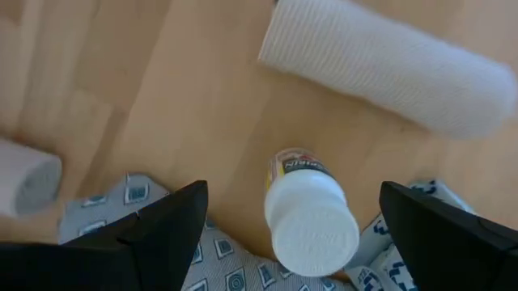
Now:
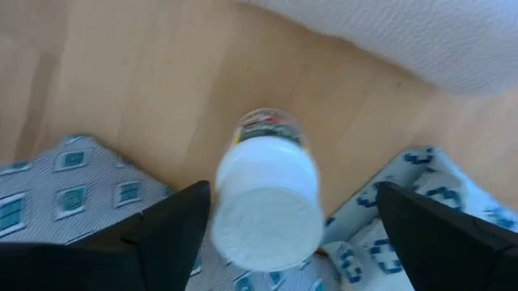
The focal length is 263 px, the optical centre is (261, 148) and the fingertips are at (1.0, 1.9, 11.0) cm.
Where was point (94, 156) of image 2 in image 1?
[151, 192]
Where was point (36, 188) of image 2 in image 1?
[110, 218]
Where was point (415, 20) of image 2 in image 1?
[410, 84]
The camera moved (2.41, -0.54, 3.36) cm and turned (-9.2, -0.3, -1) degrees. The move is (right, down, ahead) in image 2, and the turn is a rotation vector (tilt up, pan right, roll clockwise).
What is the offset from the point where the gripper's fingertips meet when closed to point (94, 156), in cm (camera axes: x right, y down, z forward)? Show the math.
In image 1: (151, 192)
Lens distortion: small
Corrected for the turn = (151, 192) rotated by (9.2, 0.3, 1) degrees = (154, 147)
Disparity in x = 154 − 94 = 60 px
Pixels from centre = 154 − 261 = -107 px
Depth = (focal length × move right − pixels from centre × move ahead) ÷ disparity = (263 × 2.41 − (-107) × 3.36) ÷ 60 = (633.83 − (-359.52)) ÷ 60 = 993.35 ÷ 60 = 16.6 cm
Right of the camera ≈ -10.7 cm
Down from the camera ≈ 0.5 cm
From the fingertips = (right, down, depth) − fingertips = (-10.7, 0.5, 16.6) − (1.0, 1.9, 11.0) = (-11.7, -1.4, 5.6) cm
Is that point where the fingertips would close? no
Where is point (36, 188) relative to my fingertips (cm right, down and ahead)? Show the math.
In image 1: (110, 218)
Lens distortion: small
Corrected for the turn = (110, 218) rotated by (9.2, 0.3, 1) degrees = (115, 172)
Disparity in x = 115 − 36 = 79 px
Pixels from centre = 115 − 261 = -146 px
Depth = (focal length × move right − pixels from centre × move ahead) ÷ disparity = (263 × 2.41 − (-146) × 3.36) ÷ 79 = (633.83 − (-490.56)) ÷ 79 = 1124.39 ÷ 79 = 14.2 cm
Right of the camera ≈ -12.4 cm
Down from the camera ≈ 2.2 cm
From the fingertips = (right, down, depth) − fingertips = (-12.4, 2.2, 14.2) − (1.0, 1.9, 11.0) = (-13.4, 0.3, 3.2) cm
Is that point where the fingertips would close? no
